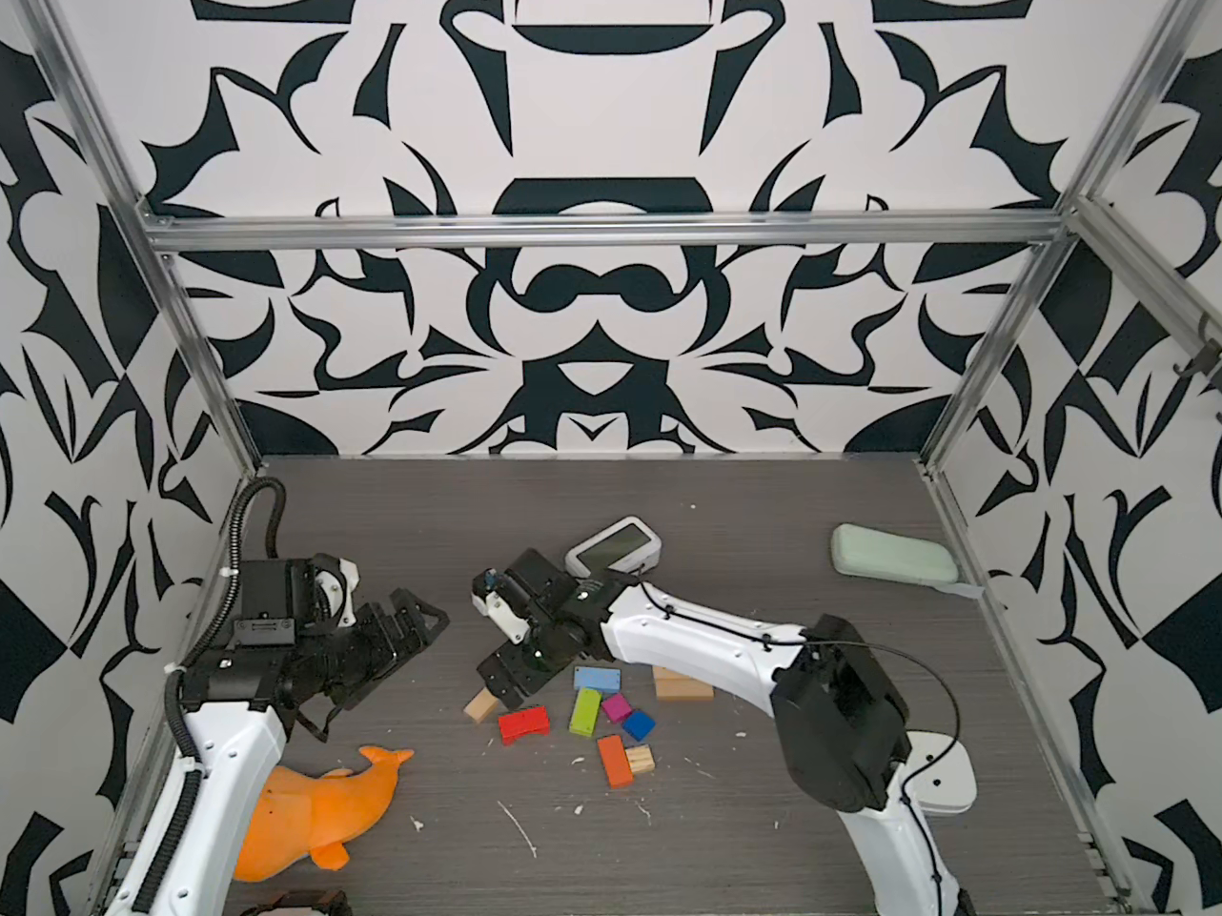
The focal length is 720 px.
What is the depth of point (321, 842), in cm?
80.0
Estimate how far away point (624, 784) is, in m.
0.88
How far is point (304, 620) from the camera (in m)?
0.63
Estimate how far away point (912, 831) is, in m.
0.59
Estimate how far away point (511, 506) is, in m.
1.28
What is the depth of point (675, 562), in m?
1.09
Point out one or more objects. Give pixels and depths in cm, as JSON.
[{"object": "blue cube block", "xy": [639, 723], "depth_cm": 93.0}, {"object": "pale green case", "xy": [857, 550], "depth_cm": 108.7}, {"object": "lime green block", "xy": [585, 710], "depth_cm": 93.2}, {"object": "red block", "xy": [521, 723], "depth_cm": 90.4}, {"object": "orange block", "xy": [619, 772], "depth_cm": 88.2}]
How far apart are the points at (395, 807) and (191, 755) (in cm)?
41.6
